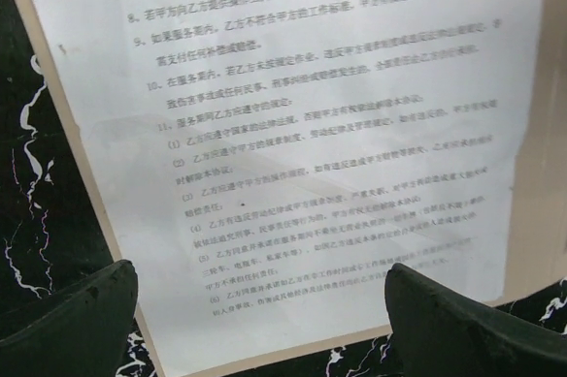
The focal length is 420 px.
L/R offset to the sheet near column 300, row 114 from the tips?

right: 1.9 centimeters

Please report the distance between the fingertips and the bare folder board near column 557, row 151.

22.6 centimeters

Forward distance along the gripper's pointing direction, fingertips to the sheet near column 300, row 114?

9.3 centimeters

